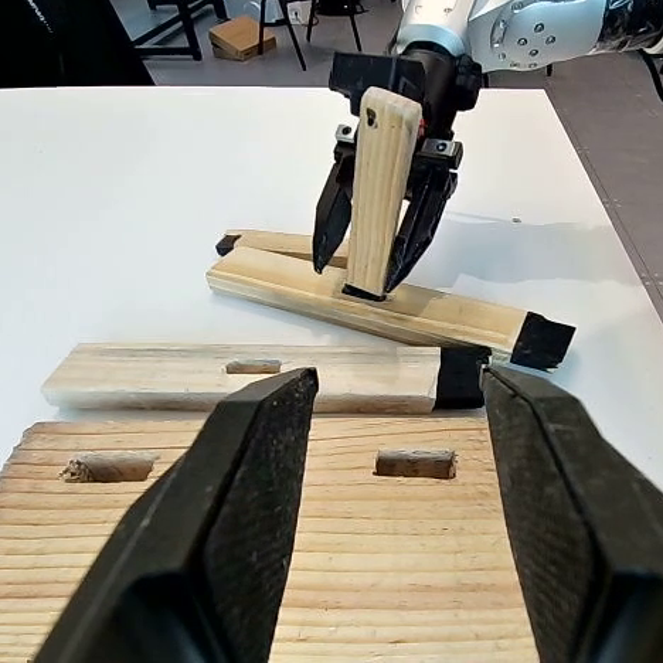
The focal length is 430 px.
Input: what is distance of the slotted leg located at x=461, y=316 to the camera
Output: 0.264 m.
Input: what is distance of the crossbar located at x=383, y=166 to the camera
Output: 0.215 m.
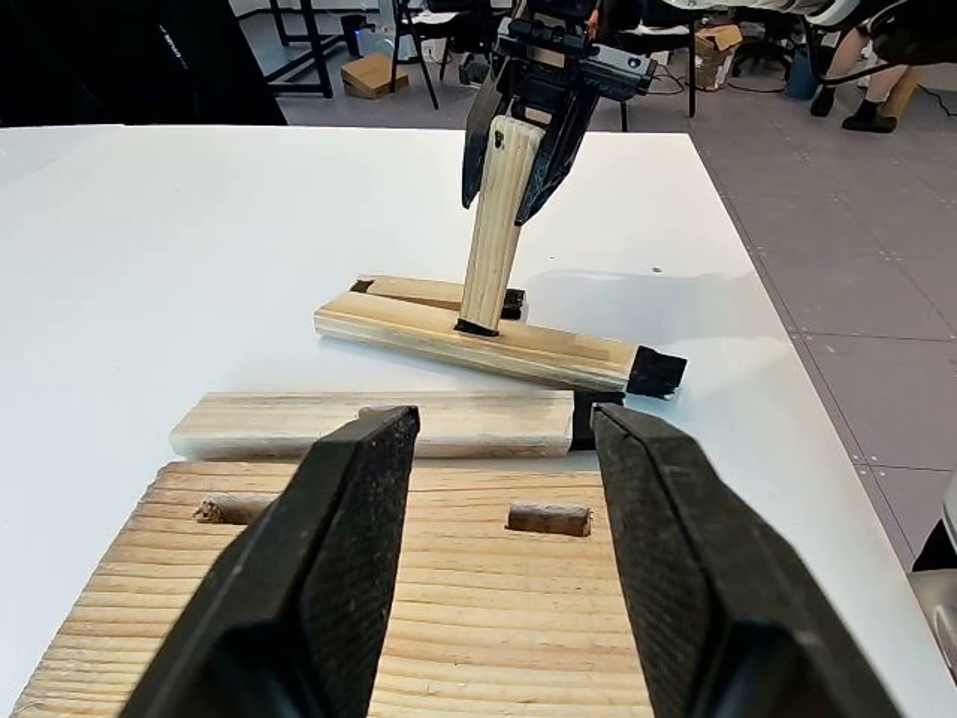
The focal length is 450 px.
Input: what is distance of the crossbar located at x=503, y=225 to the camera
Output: 0.241 m.
